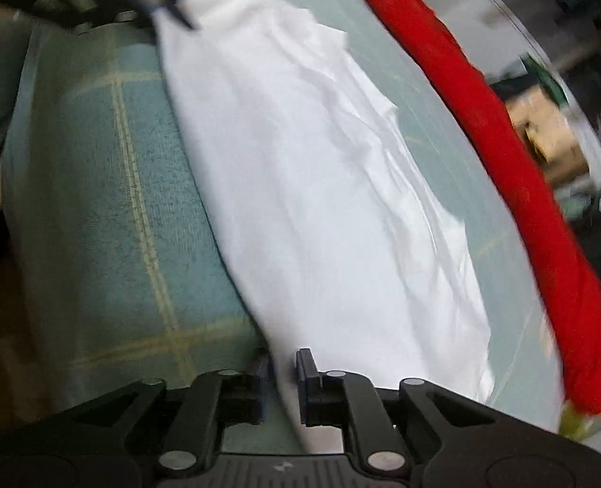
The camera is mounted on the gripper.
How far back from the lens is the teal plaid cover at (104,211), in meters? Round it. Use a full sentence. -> The camera is separated from the teal plaid cover at (104,211) by 0.13 meters.
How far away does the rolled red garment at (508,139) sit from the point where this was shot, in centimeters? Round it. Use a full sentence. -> The distance from the camera to the rolled red garment at (508,139) is 65 centimeters.
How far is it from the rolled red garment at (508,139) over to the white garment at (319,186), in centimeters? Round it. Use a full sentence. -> The distance separating the rolled red garment at (508,139) and the white garment at (319,186) is roughly 66 centimeters.
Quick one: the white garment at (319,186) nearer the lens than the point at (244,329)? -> no
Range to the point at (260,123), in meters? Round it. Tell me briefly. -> The point at (260,123) is at a depth of 0.20 meters.
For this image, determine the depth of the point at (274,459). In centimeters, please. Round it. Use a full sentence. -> The distance between the lens and the point at (274,459) is 5 centimeters.
